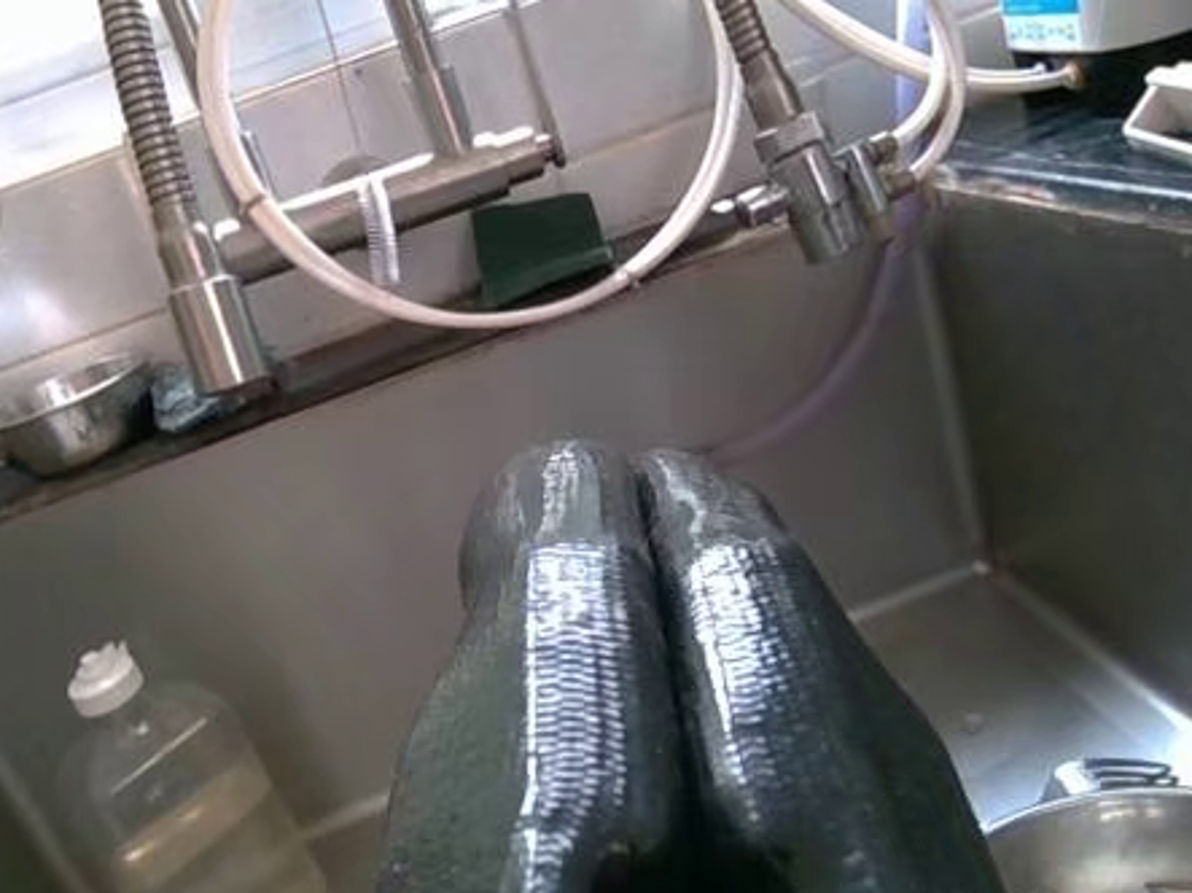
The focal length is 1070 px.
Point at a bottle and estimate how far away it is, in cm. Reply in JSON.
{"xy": [184, 819], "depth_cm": 48.2}
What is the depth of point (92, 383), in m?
0.55
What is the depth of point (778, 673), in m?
0.06
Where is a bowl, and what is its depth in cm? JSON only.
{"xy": [90, 410], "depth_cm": 50.2}
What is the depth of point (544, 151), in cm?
51.3
